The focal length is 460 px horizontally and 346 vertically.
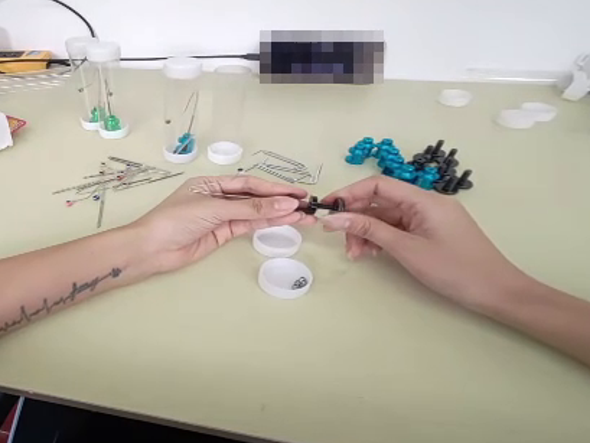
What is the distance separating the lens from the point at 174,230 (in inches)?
11.90

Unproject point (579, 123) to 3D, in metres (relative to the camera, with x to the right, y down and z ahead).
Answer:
(0.302, -0.152, 0.620)

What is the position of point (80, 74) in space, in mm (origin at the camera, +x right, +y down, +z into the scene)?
(-273, -255, 526)

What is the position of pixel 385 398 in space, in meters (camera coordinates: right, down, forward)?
(0.040, 0.121, 0.288)

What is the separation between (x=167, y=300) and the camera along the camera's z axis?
1.002 feet

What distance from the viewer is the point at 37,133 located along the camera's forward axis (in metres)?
0.450

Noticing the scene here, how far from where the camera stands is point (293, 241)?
14.94 inches

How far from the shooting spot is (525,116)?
598 millimetres

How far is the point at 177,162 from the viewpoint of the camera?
44.5 cm

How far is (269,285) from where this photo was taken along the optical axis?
33.2 centimetres

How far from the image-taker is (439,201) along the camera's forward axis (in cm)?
32.1

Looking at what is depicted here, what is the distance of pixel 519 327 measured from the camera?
0.326m
